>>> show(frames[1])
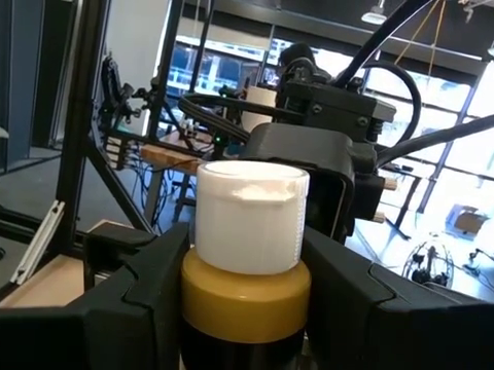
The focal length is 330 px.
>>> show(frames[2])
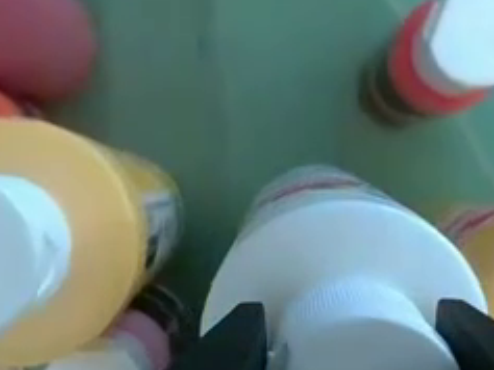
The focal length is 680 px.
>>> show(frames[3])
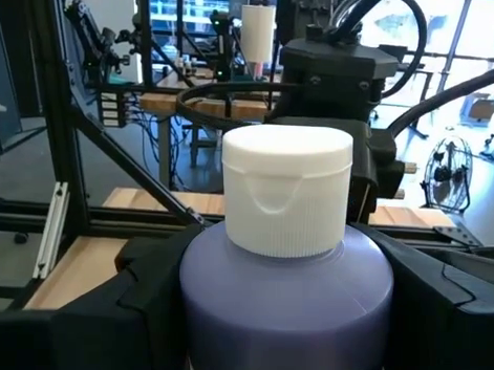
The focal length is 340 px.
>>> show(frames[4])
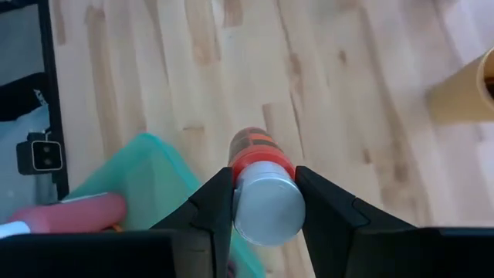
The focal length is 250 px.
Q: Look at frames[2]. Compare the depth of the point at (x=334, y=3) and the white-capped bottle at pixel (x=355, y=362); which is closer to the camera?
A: The white-capped bottle at pixel (x=355, y=362)
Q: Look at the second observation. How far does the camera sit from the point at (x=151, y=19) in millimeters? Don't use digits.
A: Two hundred seventy-two millimetres
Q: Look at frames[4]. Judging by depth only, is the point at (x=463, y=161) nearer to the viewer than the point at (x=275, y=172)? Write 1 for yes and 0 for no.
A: 0
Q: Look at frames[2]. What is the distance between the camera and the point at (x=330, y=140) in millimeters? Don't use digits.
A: Two hundred seventy-two millimetres
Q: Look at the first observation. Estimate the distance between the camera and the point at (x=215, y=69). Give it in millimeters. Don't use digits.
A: Four thousand four hundred seventeen millimetres
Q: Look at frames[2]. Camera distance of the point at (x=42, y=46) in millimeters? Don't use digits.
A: Two hundred sixteen millimetres
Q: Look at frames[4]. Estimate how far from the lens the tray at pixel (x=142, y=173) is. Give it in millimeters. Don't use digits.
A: Three hundred seventy-six millimetres
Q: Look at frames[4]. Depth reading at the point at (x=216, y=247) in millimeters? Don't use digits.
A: Sixty-eight millimetres
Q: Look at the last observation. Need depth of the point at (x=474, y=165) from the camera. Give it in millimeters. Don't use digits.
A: Three hundred twenty-four millimetres
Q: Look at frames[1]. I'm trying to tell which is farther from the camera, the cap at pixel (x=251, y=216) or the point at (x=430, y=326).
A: The cap at pixel (x=251, y=216)
